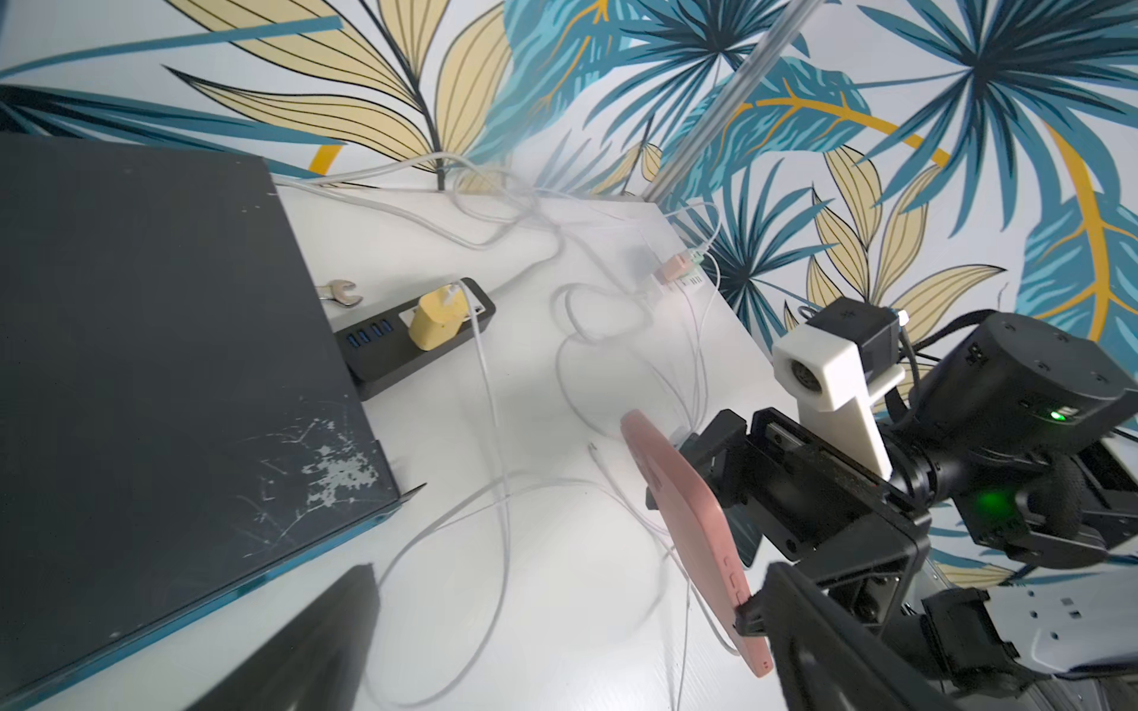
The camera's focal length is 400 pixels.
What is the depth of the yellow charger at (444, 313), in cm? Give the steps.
True span ≈ 5.5 cm
Endpoints: (408, 332), (467, 302)
Span in pixels = √((467 - 408)² + (332 - 302)²) = 66 px
Depth = focal length × true span / span in pixels = 400 × 5.5 / 66 = 33.3 cm
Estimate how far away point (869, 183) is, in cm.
66.7
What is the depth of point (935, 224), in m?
0.62
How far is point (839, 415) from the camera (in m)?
0.21
